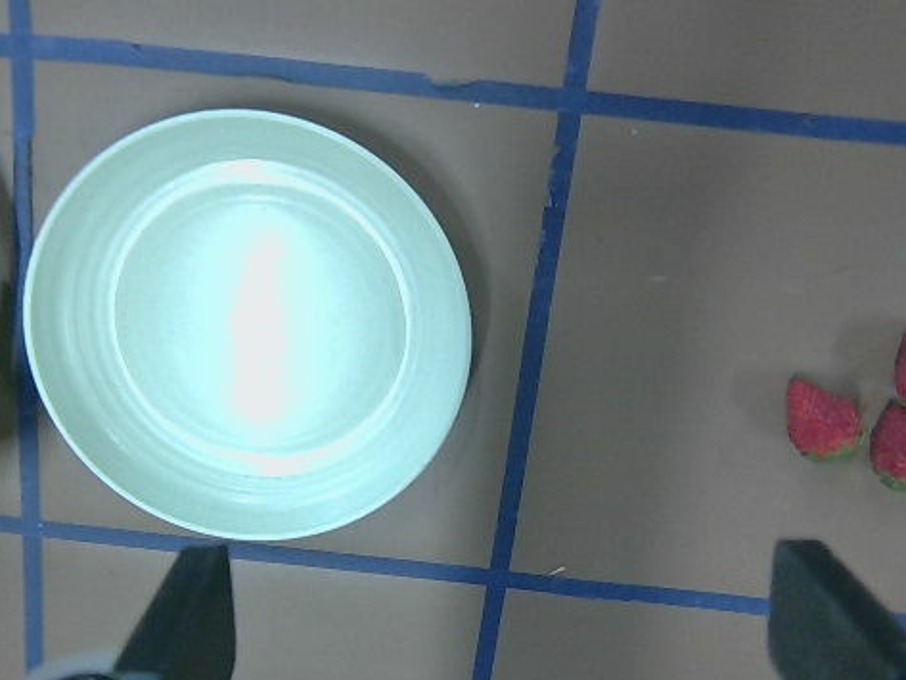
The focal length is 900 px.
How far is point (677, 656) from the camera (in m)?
0.468
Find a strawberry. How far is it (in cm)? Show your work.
Location: (822, 418)
Endpoints: (806, 454), (832, 392)
Apparent span = sqrt((832 - 806)**2 + (454 - 392)**2) = 67 px
True span ~ 3.0 cm
Depth = focal length * true span / apparent span = 900 * 3.0 / 67 = 40.3 cm
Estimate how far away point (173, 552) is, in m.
0.461
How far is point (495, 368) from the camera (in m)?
0.424
